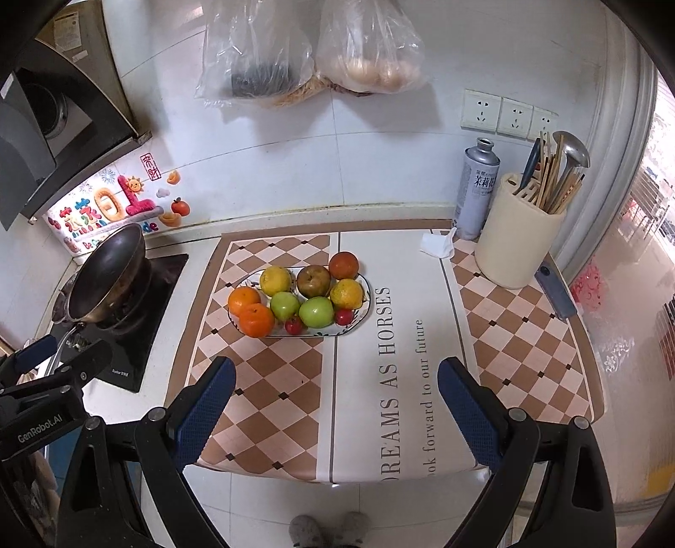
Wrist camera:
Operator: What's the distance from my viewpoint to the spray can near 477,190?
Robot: 18.3 in
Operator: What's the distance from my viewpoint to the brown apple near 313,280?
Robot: 18.3 in
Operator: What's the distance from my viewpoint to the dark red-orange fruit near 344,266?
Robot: 18.5 in
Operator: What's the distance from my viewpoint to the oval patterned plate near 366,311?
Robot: 18.0 in
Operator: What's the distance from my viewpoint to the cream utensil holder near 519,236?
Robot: 15.0 in
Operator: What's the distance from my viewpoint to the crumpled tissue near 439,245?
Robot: 21.9 in
